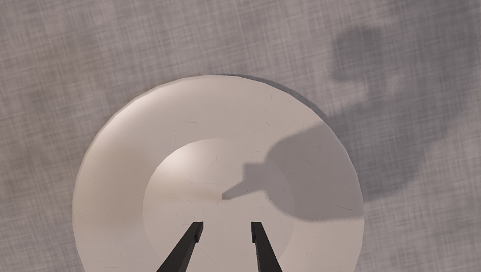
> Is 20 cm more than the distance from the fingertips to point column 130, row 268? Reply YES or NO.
YES.
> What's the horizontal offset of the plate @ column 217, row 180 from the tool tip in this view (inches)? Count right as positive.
-0.5
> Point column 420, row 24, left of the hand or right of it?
right
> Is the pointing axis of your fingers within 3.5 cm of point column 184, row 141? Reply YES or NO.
NO.
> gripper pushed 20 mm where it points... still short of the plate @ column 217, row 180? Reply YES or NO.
YES.
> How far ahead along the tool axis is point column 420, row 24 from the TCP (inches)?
1.3
